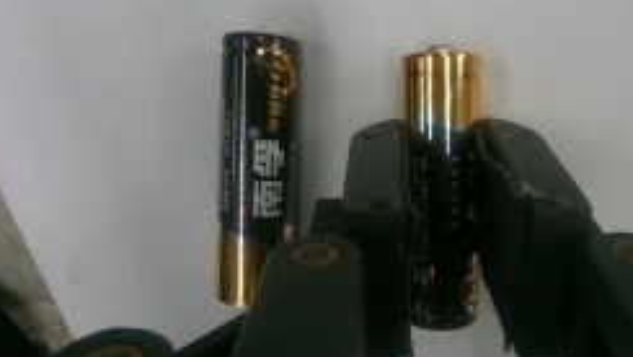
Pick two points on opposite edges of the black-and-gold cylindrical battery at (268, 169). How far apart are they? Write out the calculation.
Physical size ~ 1.3 cm
Edge pixels: (221, 168), (296, 171)
Apparent size = sqrt((296 - 221)**2 + (171 - 168)**2) = 75 px
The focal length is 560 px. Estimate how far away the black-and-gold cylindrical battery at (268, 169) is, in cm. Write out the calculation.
Distance = focal length * physical size / apparent size = 560 * 1.3 / 75 = 9.7 cm
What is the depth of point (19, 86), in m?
0.11
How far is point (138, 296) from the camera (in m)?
0.12
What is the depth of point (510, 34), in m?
0.11
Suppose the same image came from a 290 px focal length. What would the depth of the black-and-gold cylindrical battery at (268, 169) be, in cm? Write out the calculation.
Distance = focal length * physical size / apparent size = 290 * 1.3 / 75 = 5.0 cm
